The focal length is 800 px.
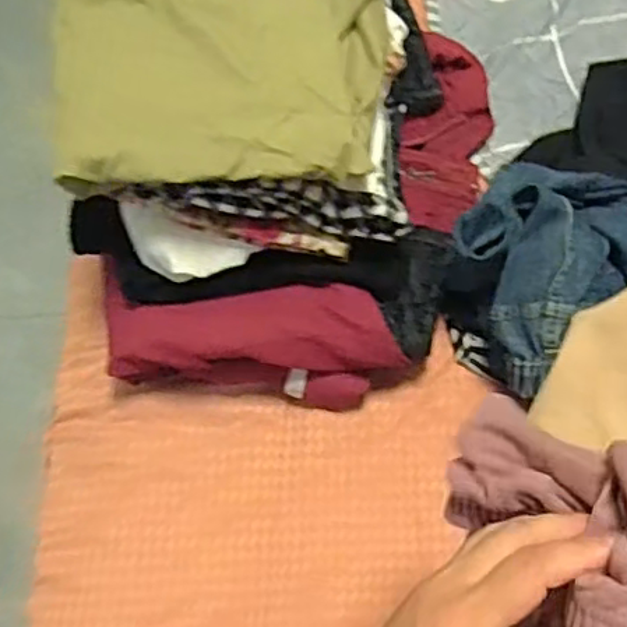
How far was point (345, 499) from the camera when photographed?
0.810 metres

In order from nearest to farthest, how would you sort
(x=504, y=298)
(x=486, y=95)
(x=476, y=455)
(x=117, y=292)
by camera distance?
(x=476, y=455), (x=504, y=298), (x=117, y=292), (x=486, y=95)

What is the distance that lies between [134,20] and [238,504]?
1.533ft

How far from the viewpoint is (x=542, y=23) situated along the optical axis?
97.6 cm

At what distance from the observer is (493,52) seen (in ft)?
3.145

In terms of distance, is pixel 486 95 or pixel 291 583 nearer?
pixel 291 583

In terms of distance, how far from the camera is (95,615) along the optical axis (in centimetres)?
79.5

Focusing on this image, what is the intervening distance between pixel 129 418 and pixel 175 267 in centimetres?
21.3

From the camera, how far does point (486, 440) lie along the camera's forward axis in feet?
1.399

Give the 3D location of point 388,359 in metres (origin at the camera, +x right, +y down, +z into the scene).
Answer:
(0.073, 0.043, 0.761)

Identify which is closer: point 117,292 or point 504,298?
point 504,298

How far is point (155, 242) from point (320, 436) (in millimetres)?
260

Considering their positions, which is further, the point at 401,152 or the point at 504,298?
the point at 401,152

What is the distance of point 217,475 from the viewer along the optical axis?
2.717 ft

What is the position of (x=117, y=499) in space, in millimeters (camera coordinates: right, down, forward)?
(-196, 187, 838)

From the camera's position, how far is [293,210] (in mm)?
693

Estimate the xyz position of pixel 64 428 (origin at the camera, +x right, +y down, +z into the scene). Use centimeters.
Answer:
(-26.2, 12.0, 87.8)

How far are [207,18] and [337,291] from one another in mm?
268

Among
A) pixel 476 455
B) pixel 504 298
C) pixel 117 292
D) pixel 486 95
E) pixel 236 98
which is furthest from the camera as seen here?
pixel 486 95

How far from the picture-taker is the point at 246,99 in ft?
2.103

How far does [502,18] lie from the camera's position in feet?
3.232

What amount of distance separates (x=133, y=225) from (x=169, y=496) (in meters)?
0.277

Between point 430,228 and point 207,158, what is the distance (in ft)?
0.939
